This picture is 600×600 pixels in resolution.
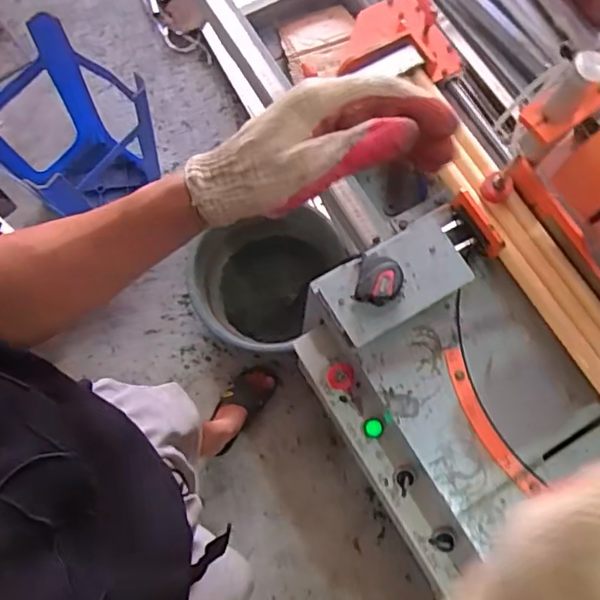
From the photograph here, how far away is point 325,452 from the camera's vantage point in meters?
1.48

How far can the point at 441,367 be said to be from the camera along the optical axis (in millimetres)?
821

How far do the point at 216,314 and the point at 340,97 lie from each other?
1205 millimetres

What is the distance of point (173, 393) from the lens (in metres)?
0.98

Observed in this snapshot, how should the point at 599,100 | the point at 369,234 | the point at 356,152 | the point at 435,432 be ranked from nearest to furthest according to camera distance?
the point at 356,152 < the point at 599,100 < the point at 435,432 < the point at 369,234

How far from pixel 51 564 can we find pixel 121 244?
208 millimetres

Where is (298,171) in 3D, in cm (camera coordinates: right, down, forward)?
(-0.1, -7.8, 35.5)

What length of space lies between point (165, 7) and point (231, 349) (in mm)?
1039

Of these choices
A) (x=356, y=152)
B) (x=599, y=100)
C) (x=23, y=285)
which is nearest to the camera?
(x=356, y=152)

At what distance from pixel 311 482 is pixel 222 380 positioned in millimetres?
338

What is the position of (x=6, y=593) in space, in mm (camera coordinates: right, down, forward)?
(-135, 135, 269)

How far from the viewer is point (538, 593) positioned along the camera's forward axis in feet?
0.63

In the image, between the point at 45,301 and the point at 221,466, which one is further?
the point at 221,466

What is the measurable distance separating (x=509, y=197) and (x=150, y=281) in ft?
3.28

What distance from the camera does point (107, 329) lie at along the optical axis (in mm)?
1525

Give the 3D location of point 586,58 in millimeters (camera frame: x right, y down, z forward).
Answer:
(294, -248, 601)

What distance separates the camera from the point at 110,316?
5.060 feet

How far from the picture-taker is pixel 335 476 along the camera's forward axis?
1.47 m

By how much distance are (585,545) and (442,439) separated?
0.65m

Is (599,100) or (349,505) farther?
(349,505)

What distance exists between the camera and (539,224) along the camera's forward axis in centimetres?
86.0

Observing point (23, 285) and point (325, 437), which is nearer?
point (23, 285)

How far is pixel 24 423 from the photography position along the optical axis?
34.9 centimetres
